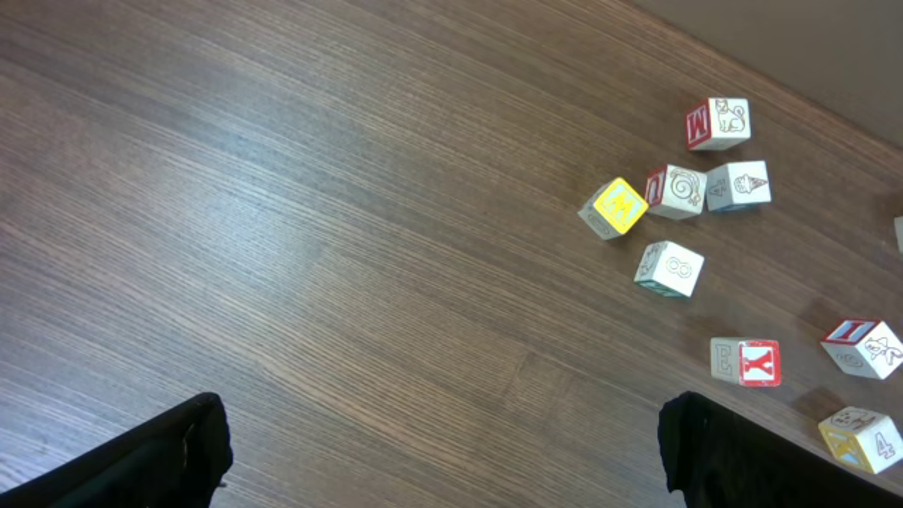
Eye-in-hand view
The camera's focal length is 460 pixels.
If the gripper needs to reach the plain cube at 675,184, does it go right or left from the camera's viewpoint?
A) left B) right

B) right

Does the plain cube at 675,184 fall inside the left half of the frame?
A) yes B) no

B) no

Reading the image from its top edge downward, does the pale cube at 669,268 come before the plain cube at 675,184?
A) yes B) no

B) no

